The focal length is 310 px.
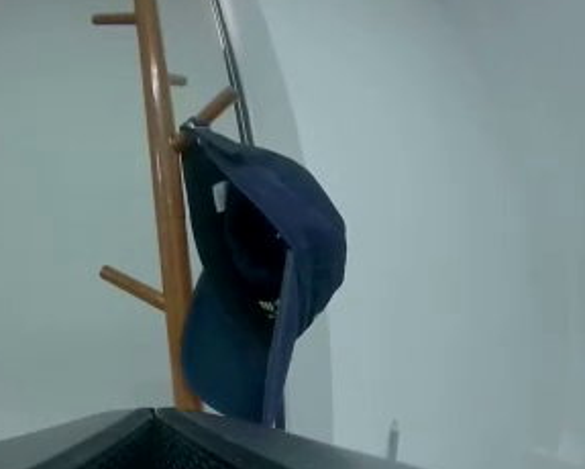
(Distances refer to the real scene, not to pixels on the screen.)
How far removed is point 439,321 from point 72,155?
3.514 feet

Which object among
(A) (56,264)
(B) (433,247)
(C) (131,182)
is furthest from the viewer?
(B) (433,247)

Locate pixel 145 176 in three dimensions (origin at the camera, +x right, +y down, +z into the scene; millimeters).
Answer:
(-376, -161, 743)

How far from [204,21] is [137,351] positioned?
106.6 cm

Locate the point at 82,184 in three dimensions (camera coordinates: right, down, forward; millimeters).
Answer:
(-523, -139, 656)

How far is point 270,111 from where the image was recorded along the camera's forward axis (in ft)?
2.653

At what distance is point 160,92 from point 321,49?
63.8cm

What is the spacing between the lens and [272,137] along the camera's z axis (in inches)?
32.37

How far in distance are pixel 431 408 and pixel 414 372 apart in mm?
139

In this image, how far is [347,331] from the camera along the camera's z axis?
0.701 metres

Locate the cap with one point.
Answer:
(259, 268)

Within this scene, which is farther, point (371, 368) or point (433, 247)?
point (433, 247)

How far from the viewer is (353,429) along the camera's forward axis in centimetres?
68.2

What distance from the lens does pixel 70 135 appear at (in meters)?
0.655

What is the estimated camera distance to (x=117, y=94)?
736mm

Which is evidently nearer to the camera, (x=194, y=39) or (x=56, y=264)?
(x=56, y=264)

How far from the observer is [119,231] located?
688 mm

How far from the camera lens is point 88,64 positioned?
70.6cm

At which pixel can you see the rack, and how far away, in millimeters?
(155, 133), 307 millimeters
